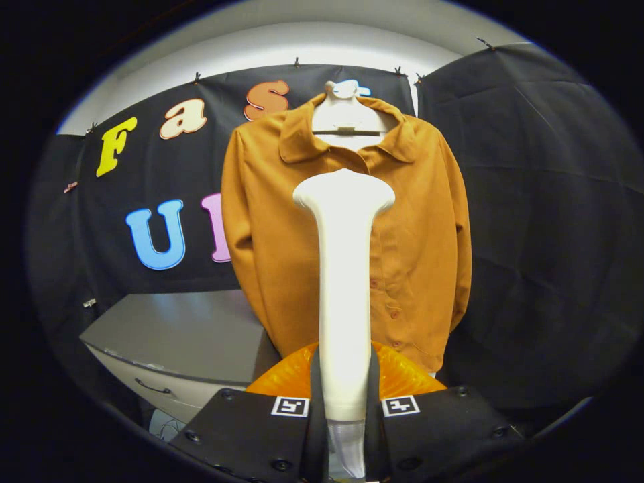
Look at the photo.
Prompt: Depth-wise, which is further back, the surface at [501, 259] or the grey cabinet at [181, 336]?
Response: surface at [501, 259]

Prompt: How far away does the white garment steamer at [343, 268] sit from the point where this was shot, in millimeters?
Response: 127

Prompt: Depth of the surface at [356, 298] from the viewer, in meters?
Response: 0.120

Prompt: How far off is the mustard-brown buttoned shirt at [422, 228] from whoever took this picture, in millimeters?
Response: 349

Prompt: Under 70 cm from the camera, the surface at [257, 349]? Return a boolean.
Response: true

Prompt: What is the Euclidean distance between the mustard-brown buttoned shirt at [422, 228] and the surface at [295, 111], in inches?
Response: 12.5

